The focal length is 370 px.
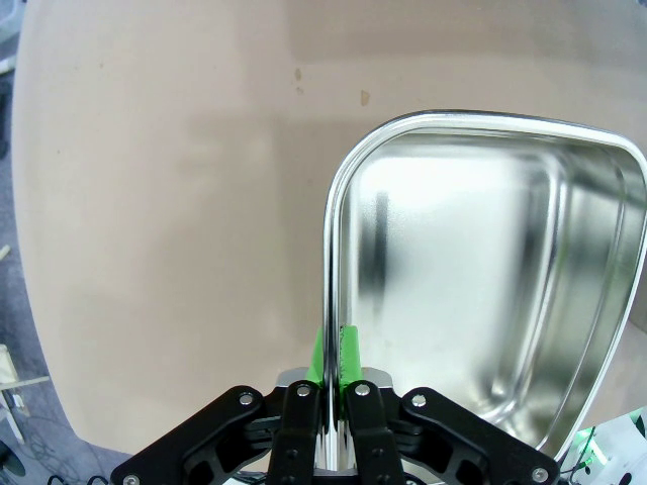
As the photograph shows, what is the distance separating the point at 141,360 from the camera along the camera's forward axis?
0.34 meters

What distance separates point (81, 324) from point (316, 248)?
268 mm

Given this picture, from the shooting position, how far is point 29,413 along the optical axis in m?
1.31

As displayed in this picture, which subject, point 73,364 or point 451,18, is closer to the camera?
point 451,18

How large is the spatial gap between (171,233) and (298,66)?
182 mm

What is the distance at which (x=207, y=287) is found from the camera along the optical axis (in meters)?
0.32

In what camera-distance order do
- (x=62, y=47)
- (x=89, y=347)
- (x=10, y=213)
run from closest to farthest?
(x=62, y=47)
(x=89, y=347)
(x=10, y=213)

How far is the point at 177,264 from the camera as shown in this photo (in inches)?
12.41

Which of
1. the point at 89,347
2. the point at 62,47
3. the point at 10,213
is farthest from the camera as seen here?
the point at 10,213

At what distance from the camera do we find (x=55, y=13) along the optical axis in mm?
247

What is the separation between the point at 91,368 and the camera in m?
0.34

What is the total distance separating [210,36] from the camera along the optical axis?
26.8cm

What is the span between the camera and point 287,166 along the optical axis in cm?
29.7

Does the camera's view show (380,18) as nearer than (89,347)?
Yes

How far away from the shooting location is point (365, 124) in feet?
0.95

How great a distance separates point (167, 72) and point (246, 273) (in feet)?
0.63

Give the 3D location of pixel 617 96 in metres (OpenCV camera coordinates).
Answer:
(0.320, -0.165, 0.282)

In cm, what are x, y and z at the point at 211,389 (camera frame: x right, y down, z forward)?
(-11.6, 14.7, 34.8)

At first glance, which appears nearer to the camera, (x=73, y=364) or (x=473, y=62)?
(x=473, y=62)

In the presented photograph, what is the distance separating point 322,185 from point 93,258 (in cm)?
23.4

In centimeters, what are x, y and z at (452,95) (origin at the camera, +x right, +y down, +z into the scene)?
(11.1, -13.1, 28.5)

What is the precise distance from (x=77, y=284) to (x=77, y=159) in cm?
12.7

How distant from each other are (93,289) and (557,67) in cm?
51.3
